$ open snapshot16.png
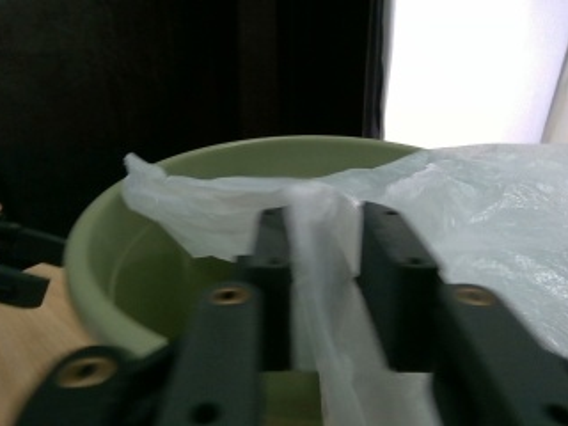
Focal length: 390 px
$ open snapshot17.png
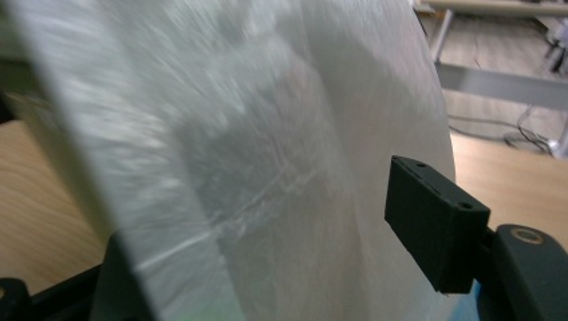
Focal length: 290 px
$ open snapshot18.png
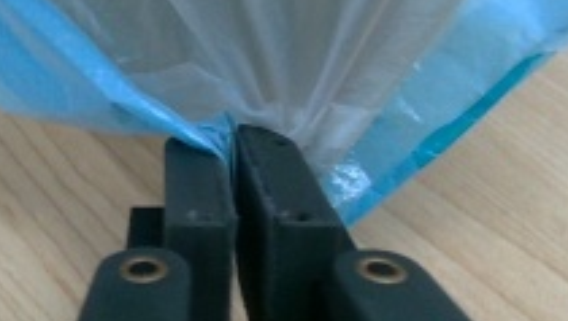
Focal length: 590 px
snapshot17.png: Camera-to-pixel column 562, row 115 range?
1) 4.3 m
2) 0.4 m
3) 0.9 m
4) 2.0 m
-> 4
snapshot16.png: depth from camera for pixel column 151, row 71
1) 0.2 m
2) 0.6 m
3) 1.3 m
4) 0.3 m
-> 3
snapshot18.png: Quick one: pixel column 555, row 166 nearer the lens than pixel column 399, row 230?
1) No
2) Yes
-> 1
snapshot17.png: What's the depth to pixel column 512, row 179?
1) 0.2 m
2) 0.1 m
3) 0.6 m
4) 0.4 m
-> 4
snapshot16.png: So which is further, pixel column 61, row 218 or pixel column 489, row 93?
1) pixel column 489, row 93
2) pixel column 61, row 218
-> 1
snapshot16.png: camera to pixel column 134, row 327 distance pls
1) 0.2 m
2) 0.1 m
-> 2
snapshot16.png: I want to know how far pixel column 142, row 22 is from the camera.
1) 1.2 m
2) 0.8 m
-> 1
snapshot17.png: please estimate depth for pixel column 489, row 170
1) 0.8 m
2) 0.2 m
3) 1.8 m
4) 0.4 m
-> 4
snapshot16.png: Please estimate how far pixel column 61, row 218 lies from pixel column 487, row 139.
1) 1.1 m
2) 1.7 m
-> 2
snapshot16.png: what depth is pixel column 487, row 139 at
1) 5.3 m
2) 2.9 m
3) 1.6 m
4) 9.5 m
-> 3
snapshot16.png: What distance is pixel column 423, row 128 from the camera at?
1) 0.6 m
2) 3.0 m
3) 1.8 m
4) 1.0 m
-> 3
